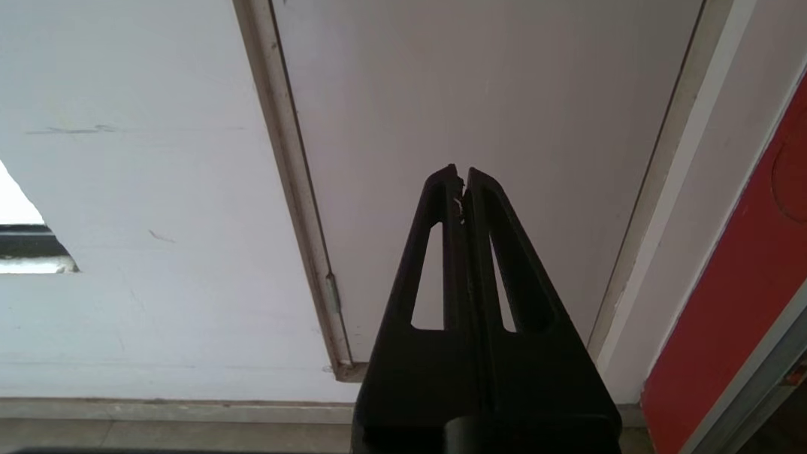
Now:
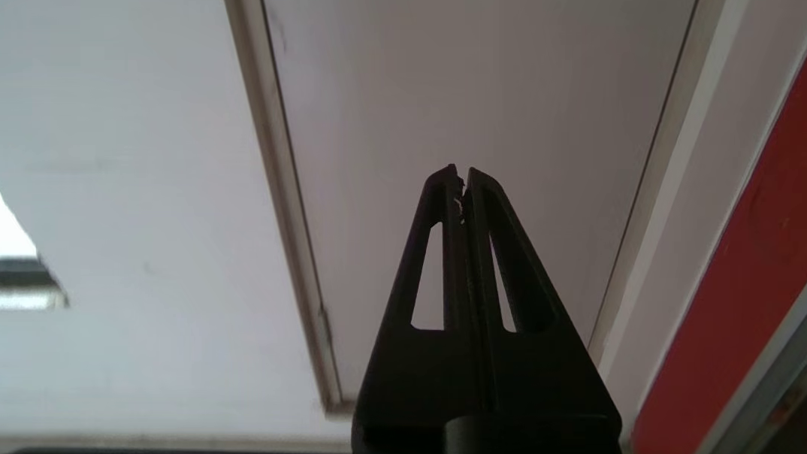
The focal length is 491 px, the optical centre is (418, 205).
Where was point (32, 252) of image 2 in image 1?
[38, 218]
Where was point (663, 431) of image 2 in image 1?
[673, 393]
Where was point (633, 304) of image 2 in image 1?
[646, 267]
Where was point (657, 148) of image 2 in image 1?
[676, 105]
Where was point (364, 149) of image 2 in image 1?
[370, 110]
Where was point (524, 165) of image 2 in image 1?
[536, 125]
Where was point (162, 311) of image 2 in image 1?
[171, 277]
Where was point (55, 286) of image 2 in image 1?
[64, 252]
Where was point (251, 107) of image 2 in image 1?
[251, 65]
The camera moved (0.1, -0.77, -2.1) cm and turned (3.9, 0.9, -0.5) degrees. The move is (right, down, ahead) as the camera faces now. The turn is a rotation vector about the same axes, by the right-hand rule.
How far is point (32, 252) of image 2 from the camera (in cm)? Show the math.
Same point in image 1: (38, 218)
Lens distortion: small
Without the rotation = (38, 218) rotated by (-3.9, -0.9, 0.5) degrees = (24, 249)
Shift in x = 24 - 32 = -8 px, too small to triangulate
Depth by eye ≈ 92.2 cm
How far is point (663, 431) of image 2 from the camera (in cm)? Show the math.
Same point in image 1: (673, 393)
Lens distortion: small
Without the rotation = (673, 393) rotated by (-3.9, -0.9, 0.5) degrees = (669, 433)
Shift in x = 669 - 663 = 6 px, too small to triangulate
Depth by eye ≈ 103.9 cm
